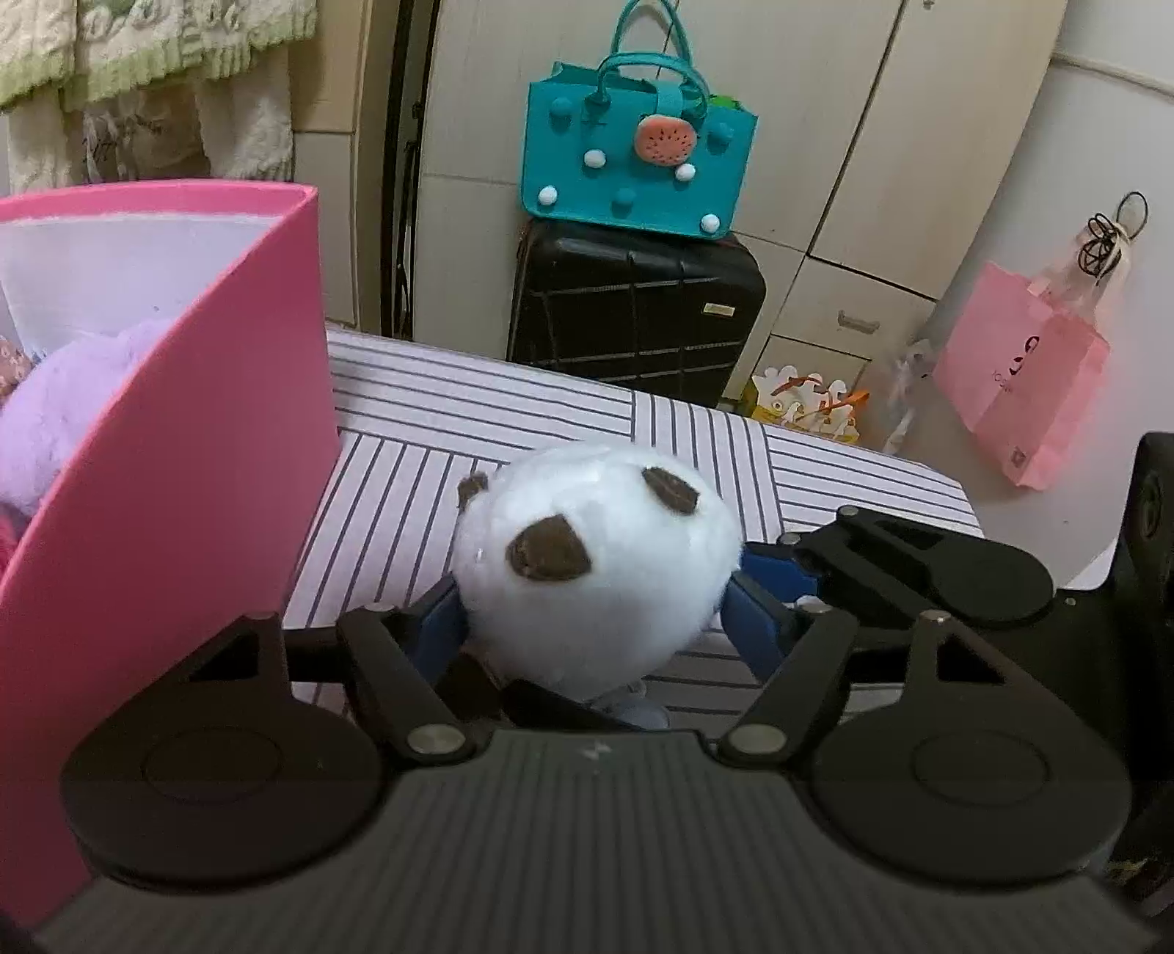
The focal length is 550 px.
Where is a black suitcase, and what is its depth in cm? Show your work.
Location: (633, 310)
Opposite edges: (515, 275), (751, 328)
Size in the image = sqrt((751 - 515)^2 + (328 - 275)^2) = 242 px
Actual size ≈ 34.9 cm
Depth = focal length * actual size / size in the image = 550 * 34.9 / 242 = 79.3 cm
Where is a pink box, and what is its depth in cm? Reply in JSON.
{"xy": [181, 511], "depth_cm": 9.0}
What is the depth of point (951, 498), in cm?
28.1
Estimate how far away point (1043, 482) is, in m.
0.611
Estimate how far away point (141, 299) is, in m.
0.145
